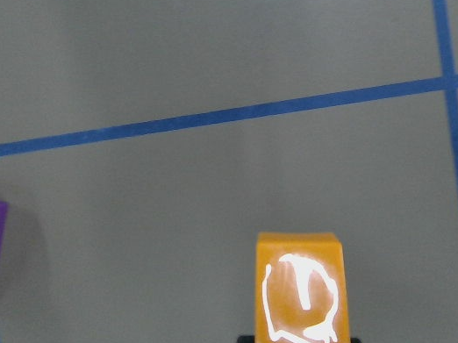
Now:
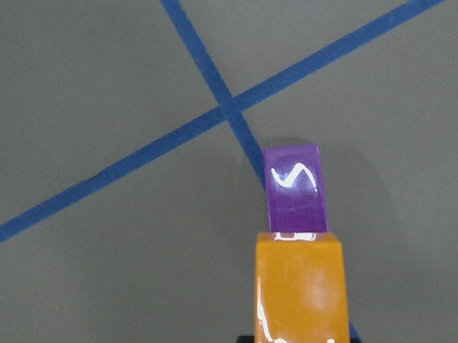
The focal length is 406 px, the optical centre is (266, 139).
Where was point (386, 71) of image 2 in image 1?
[82, 170]
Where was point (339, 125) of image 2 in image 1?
[38, 196]
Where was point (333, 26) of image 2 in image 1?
[56, 125]
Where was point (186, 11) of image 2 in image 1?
out of view
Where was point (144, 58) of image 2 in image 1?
out of view
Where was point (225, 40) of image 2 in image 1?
out of view
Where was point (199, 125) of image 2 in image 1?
out of view
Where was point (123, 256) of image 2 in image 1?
out of view
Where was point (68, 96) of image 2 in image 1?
out of view
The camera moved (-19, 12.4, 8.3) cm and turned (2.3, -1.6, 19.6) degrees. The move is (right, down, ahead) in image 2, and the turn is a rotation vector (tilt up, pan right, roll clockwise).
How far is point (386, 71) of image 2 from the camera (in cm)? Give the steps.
Match in image 1: (82, 170)
Lens distortion: small
Without the rotation = (82, 170) rotated by (-2.3, 1.6, -19.6) degrees = (118, 244)
Shift in x = 118 - 386 = -268 px
Pixels from centre = 118 - 266 = -148 px
Depth = (focal length × move right - pixels from centre × move ahead) / shift = (406 × (-19) - (-148) × 8.3) / (-268) = (-7714 - (-1228.4)) / (-268) = -6485.6 / (-268) = 24.2 cm
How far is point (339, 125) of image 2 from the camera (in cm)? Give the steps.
Match in image 1: (38, 196)
Lens distortion: small
Without the rotation = (38, 196) rotated by (-2.3, 1.6, -19.6) degrees = (85, 283)
Shift in x = 85 - 339 = -254 px
Pixels from centre = 85 - 266 = -181 px
Depth = (focal length × move right - pixels from centre × move ahead) / shift = (406 × (-19) - (-181) × 8.3) / (-254) = (-7714 - (-1502.3)) / (-254) = -6211.7 / (-254) = 24.5 cm
